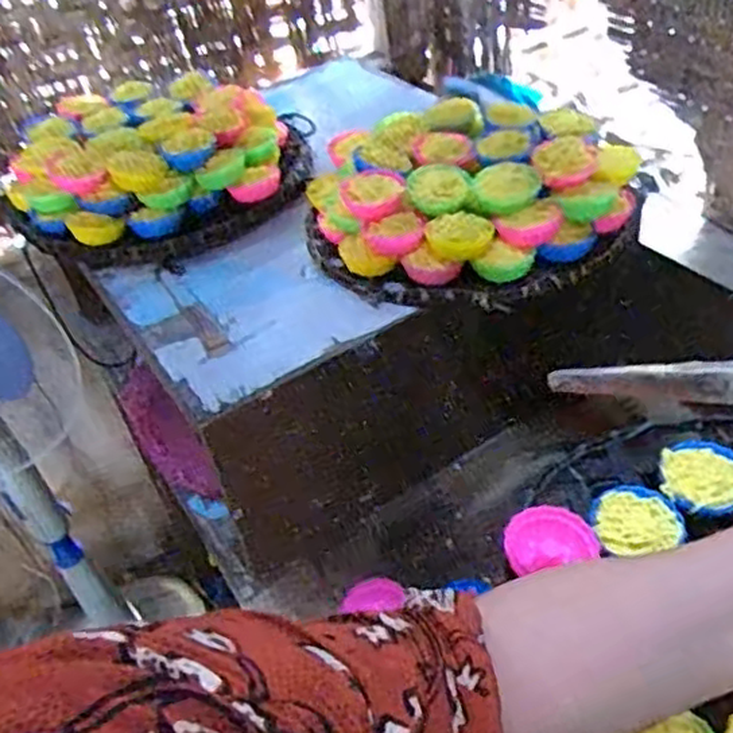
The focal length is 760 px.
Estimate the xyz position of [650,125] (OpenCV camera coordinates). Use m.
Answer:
(0.445, -0.377, 1.198)

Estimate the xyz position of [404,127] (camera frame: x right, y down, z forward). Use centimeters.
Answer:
(4.1, -25.7, 81.9)

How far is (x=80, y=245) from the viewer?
0.822 metres

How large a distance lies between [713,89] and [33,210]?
2.651 feet

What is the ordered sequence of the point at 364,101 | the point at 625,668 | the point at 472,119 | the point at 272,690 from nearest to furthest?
the point at 272,690 → the point at 625,668 → the point at 472,119 → the point at 364,101

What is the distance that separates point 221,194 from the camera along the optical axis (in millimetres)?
849

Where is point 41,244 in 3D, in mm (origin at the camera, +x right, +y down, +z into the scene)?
(-357, -134, 837)

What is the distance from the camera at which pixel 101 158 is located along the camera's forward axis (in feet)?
2.713

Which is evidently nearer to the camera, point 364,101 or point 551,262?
point 551,262

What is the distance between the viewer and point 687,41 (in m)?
0.940

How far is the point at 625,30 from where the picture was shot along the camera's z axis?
1012mm

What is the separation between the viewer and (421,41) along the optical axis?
55.06 inches

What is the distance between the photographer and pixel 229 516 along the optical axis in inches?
34.24

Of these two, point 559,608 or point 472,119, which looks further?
point 472,119

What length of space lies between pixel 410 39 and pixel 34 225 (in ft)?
2.789

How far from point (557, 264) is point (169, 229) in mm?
408

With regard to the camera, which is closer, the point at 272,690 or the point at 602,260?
the point at 272,690

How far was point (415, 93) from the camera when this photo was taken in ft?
3.637

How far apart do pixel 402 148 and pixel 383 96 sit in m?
0.367

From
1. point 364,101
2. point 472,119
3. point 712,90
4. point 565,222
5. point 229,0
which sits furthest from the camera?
point 229,0

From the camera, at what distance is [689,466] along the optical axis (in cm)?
55.5

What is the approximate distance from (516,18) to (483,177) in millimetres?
666

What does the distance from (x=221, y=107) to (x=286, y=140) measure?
0.087m
